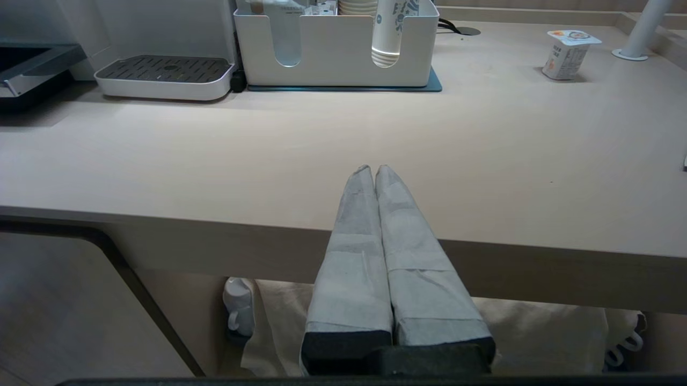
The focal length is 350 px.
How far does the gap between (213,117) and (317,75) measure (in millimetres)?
165

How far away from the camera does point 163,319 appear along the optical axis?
49.9 cm

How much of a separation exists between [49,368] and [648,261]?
3.117 ft

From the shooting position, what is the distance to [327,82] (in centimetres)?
53.3

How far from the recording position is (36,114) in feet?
1.58

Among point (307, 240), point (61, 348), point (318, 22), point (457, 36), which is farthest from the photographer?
point (457, 36)

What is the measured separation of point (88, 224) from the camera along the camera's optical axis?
0.37m

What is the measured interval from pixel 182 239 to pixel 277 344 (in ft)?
1.37

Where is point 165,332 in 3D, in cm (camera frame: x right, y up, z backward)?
(-26.0, -19.8, -50.8)

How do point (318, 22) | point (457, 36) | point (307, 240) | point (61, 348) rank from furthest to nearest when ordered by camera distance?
1. point (457, 36)
2. point (61, 348)
3. point (318, 22)
4. point (307, 240)

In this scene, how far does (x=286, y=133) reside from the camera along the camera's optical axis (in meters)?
0.45

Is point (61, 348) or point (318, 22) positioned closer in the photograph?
point (318, 22)

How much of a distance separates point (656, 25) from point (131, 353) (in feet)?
3.50

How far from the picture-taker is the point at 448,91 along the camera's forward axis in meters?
0.54

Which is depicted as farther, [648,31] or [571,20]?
[571,20]

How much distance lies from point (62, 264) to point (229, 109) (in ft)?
0.91

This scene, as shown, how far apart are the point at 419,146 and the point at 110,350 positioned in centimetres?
59.5

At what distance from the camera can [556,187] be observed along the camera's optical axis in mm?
371

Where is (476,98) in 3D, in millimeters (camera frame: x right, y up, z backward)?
(202, 150, -523)

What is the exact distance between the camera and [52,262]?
0.41 meters

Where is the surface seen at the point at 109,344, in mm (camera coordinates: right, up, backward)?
(-377, -238, -558)

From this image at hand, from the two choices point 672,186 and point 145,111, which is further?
point 145,111

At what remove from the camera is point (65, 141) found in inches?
17.07
